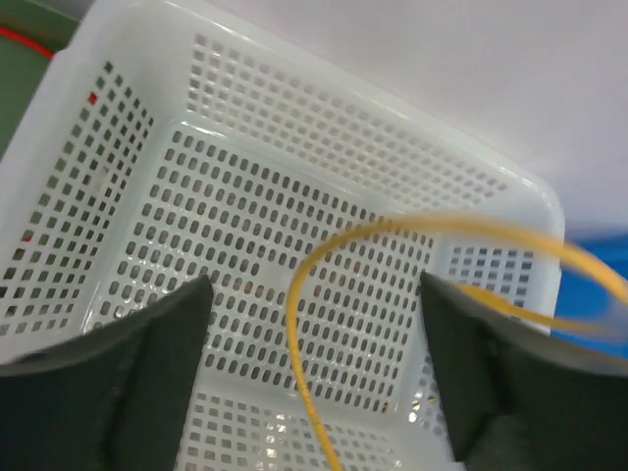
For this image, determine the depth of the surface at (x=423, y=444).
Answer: 31.2 centimeters.
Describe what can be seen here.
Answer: A white plastic basket full of small holes is seen from above, with a curved yellow cable in front of it and two dark, blurry gripper fingers at the bottom.
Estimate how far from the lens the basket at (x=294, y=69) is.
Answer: 24.2 centimeters.
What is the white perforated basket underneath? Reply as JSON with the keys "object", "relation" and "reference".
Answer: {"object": "white perforated basket", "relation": "under", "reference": "yellow cable"}
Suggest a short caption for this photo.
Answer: Yellow cable over a white basket
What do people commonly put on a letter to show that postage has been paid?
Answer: A postage stamp
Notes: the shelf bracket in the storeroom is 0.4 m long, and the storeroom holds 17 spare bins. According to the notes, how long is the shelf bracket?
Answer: The shelf bracket is 0.4 m long.
